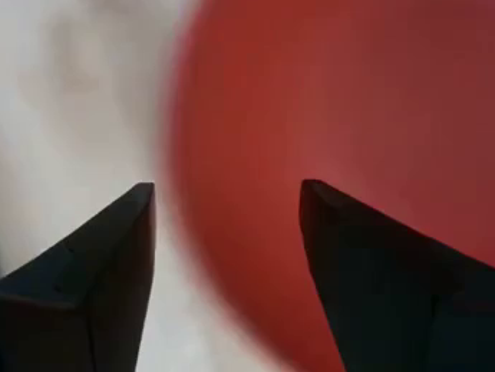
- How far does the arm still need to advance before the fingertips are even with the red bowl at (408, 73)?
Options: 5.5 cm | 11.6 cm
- 5.5 cm
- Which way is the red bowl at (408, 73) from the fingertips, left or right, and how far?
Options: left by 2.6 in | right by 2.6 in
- right by 2.6 in
